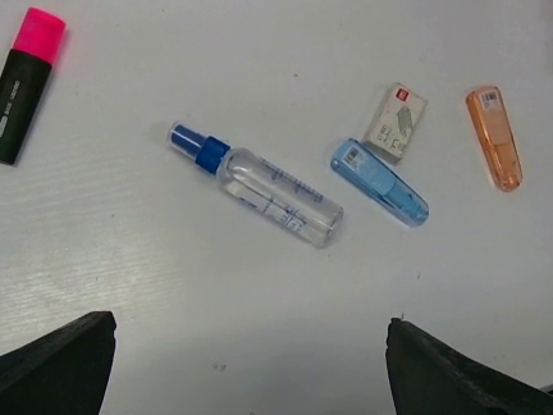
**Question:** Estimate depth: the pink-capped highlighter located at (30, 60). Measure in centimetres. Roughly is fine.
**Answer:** approx. 32 centimetres

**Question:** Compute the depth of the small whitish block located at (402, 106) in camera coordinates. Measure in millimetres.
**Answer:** approx. 374 millimetres

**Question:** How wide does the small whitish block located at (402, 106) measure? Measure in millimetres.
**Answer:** approx. 29 millimetres

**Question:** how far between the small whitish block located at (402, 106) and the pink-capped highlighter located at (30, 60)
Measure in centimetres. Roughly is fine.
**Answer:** approx. 26 centimetres

